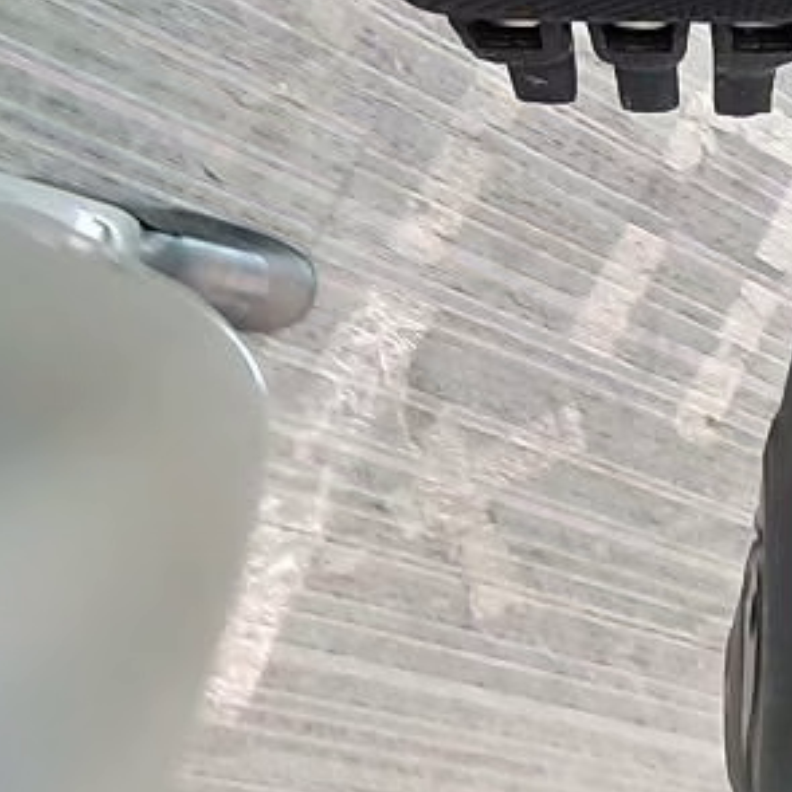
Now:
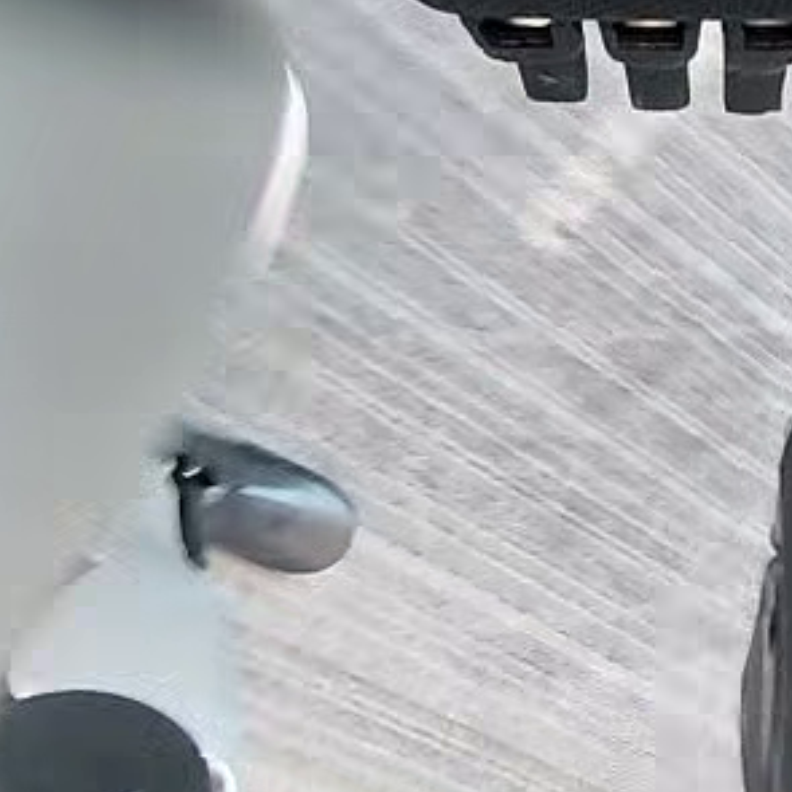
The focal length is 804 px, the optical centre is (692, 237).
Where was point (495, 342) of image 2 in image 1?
[674, 533]
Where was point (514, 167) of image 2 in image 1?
[665, 381]
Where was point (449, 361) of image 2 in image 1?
[640, 560]
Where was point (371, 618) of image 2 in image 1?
[615, 790]
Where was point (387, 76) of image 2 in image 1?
[549, 335]
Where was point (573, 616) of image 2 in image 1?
hidden
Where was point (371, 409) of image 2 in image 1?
[584, 618]
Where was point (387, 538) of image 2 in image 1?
[616, 721]
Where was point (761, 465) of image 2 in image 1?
out of view
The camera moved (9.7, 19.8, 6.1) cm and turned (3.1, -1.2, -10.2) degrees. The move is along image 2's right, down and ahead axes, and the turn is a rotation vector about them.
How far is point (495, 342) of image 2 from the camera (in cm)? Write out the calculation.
Match in image 1: (674, 533)
Lens distortion: small
With the camera's turn undone = (674, 533) rotated by (-3.1, 1.2, 10.2) degrees = (633, 576)
Disparity in y = 576 - 342 = 234 px
Pixels from centre = 576 - 237 = 339 px
Depth = (focal length * move down - pixels from centre * move ahead) / disparity = (804 * 19.8 - 339 * 6.1) / 234 = (15919.2 - 2067.9) / 234 = 13851.3 / 234 = 59.2 cm
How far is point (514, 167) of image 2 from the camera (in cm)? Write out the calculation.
Match in image 1: (665, 381)
Lens distortion: small
With the camera's turn undone = (665, 381) rotated by (-3.1, 1.2, 10.2) degrees = (652, 420)
Disparity in y = 420 - 167 = 253 px
Pixels from centre = 420 - 237 = 183 px
Depth = (focal length * move down - pixels from centre * move ahead) / disparity = (804 * 19.8 - 183 * 6.1) / 253 = (15919.2 - 1116.3) / 253 = 14802.9 / 253 = 58.5 cm
